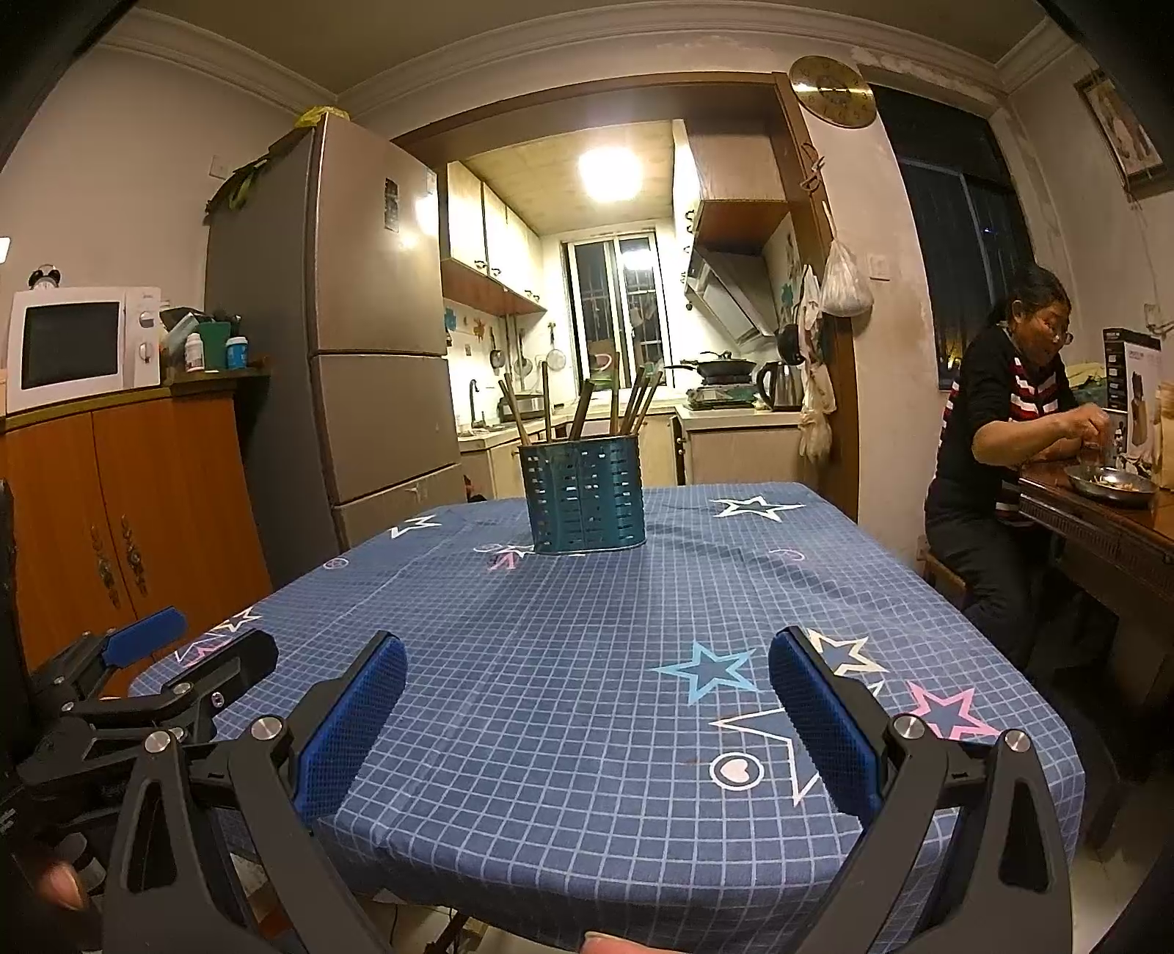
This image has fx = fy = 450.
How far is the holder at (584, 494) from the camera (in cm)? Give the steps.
Real span ≈ 14.4 cm
Edge pixels: (526, 501), (641, 490)
Apparent span = √((641 − 526)² + (501 − 490)²) = 116 px
Distance from the camera = focal length × real span / apparent span = 450 × 14.4 / 116 = 55.9 cm
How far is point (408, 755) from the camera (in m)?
0.226
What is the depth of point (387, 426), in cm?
106.8
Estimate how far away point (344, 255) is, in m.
0.866
